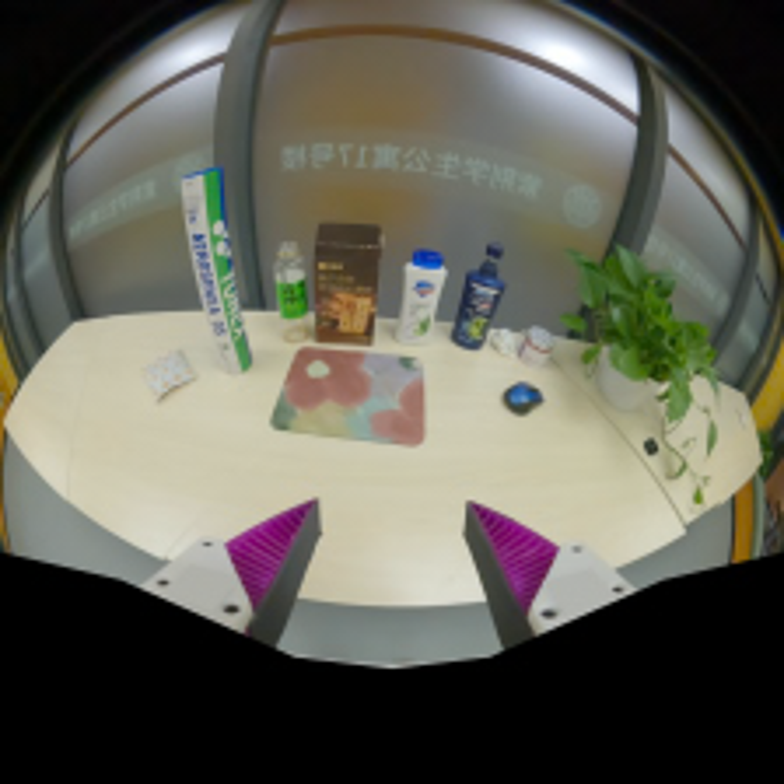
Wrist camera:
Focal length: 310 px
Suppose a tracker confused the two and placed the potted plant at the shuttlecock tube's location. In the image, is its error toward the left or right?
left
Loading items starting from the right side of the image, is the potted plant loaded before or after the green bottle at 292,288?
before
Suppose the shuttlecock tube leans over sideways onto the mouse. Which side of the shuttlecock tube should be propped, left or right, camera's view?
right
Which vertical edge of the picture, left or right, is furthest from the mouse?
left
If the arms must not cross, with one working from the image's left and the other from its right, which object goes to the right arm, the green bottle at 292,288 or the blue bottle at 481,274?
the blue bottle
